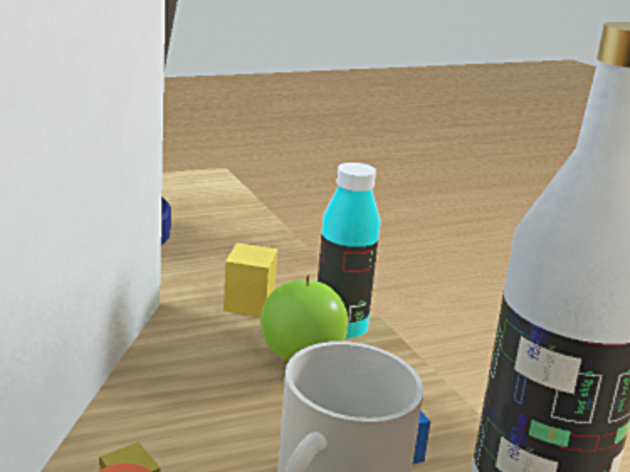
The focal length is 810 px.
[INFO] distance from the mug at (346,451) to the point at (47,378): 7.6 inches.
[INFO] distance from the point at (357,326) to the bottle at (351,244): 3.1 inches.
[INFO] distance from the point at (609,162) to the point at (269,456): 11.3 inches.
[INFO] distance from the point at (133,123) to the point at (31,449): 9.3 inches.
